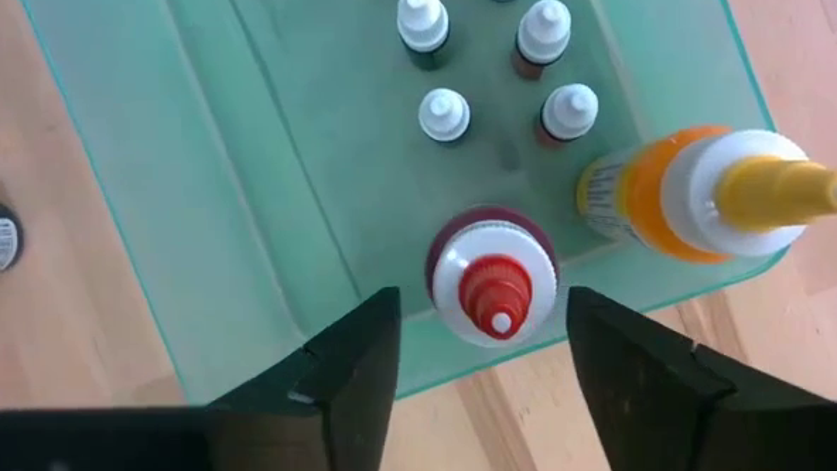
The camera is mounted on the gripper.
- the yellow-orange bottle horizontal offset from tool tip: 45 millimetres to the right.
- the yellow-orange bottle vert. offset from the gripper's centerline, wrist cam: 30 millimetres up.
